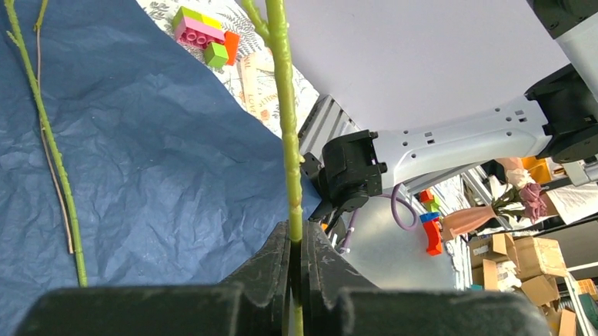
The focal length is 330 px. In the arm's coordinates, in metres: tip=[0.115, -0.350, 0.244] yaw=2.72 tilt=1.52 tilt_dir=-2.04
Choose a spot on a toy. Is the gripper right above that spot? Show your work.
Toy: pixel (216, 57)
Going straight down, the gripper lands at: (127, 323)
Gap right in the image ≈ 0.004 m
Gap up in the image ≈ 0.373 m
Image right, in the arm's axes = (cos(yaw), sin(yaw)) = (cos(2.72), sin(2.72)) = (-0.912, 0.409)
Image up, in the arm's axes = (-sin(yaw), cos(yaw)) = (-0.409, -0.912)
Move = gap right × image right + gap up × image up = 0.004 × (-0.912, 0.409) + 0.373 × (-0.409, -0.912) = (-0.156, -0.339) m
Goal = tip + move = (0.115, -0.350) + (-0.156, -0.339) = (-0.041, -0.689) m
Distance to move = √((-0.156)² + (-0.339)²) = 0.373 m
Lined up (within 0.02 m)? 0.373 ≥ 0.02, so no
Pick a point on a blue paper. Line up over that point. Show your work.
Blue paper: pixel (173, 159)
Going straight down, the gripper lands at: (127, 323)
Gap right in the image ≈ -0.006 m, after correcting for the viewing angle (in raw pixels, the point is right of the landing spot)
Gap up in the image ≈ 0.179 m
Image right, in the arm's axes = (cos(yaw), sin(yaw)) = (cos(2.72), sin(2.72)) = (-0.912, 0.409)
Image up, in the arm's axes = (-sin(yaw), cos(yaw)) = (-0.409, -0.912)
Move = gap right × image right + gap up × image up = -0.006 × (-0.912, 0.409) + 0.179 × (-0.409, -0.912) = (-0.068, -0.166) m
Goal = tip + move = (0.115, -0.350) + (-0.068, -0.166) = (0.047, -0.516) m
Distance to move = √((-0.068)² + (-0.166)²) = 0.179 m
Lined up before the move (within 0.02 m)? 0.179 ≥ 0.02, so no
